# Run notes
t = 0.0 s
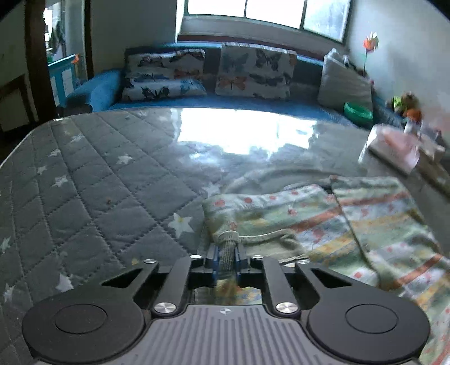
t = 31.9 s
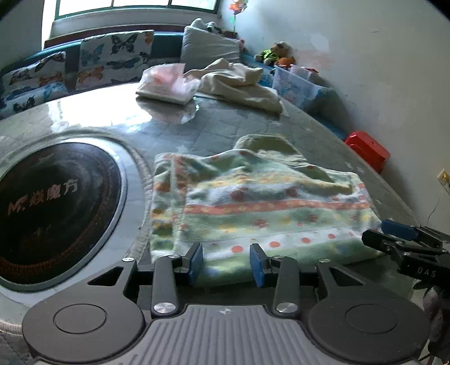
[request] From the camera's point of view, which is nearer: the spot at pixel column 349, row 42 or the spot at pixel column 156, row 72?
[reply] spot at pixel column 156, row 72
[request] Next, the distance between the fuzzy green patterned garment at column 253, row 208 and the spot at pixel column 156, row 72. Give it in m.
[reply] 0.360
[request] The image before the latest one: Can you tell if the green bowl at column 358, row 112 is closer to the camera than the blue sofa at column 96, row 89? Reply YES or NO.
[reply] NO
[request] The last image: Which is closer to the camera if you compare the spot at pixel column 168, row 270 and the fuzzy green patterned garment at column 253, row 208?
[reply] spot at pixel column 168, row 270
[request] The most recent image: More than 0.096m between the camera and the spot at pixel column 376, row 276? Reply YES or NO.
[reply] YES
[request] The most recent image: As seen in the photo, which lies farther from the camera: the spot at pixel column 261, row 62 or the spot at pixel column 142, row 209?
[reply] spot at pixel column 261, row 62
